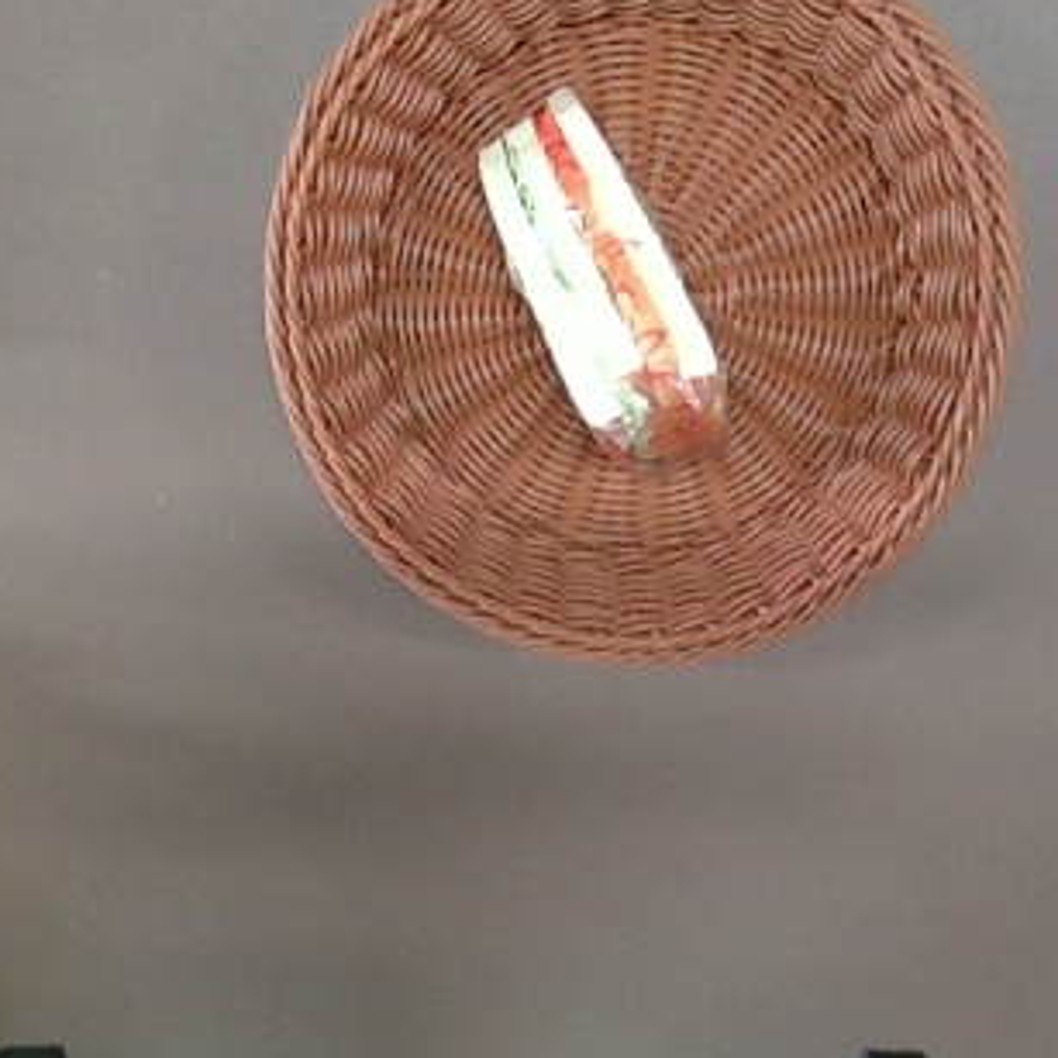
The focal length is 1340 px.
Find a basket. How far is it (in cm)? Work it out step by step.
Location: (797, 125)
Endpoints: (267, 275), (1018, 275)
Size in the image = 1018 - 267 = 751 px
True size ~ 28.9 cm
Distance = focal length * true size / size in the image = 1340 * 28.9 / 751 = 51.6 cm
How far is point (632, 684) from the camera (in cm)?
62.2
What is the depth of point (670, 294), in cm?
46.4
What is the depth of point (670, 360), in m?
0.454
